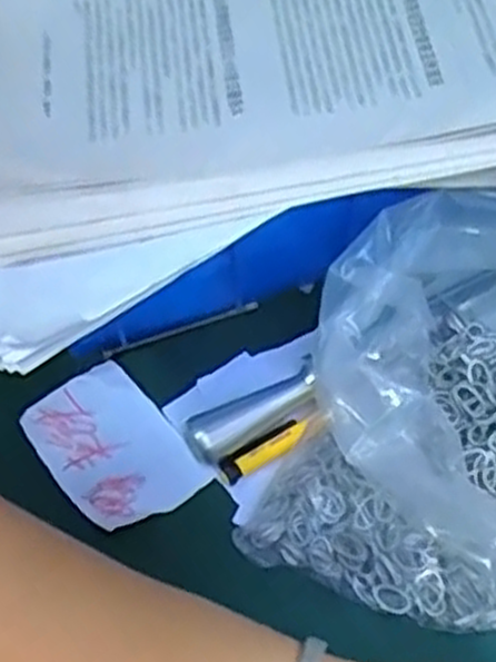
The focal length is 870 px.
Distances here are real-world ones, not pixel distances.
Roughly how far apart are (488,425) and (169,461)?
135mm

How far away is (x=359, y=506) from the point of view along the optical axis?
1.122 feet

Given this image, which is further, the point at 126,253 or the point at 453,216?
the point at 453,216

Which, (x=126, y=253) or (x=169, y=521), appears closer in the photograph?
(x=126, y=253)

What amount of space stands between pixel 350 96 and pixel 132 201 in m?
0.090

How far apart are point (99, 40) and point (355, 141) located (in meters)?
0.113

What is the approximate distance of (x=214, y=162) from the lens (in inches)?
12.72

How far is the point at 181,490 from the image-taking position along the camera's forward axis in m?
0.368

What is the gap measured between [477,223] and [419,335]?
0.171ft

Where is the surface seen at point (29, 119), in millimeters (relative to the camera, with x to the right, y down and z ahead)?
(-79, -76, 338)

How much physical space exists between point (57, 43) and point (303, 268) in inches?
5.45

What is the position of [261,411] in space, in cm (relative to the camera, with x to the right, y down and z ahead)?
(0.6, 3.5, 37.3)

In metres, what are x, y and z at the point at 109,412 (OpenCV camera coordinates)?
(-0.060, 0.036, 0.387)

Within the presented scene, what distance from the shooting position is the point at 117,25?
365mm

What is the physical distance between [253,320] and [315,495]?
10.7 centimetres

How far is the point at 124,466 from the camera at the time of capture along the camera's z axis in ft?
1.225

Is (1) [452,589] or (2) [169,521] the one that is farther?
(2) [169,521]

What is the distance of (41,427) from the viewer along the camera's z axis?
38.2 cm

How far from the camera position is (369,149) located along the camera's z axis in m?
0.320

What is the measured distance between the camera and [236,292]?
1.334ft

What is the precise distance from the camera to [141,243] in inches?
12.47
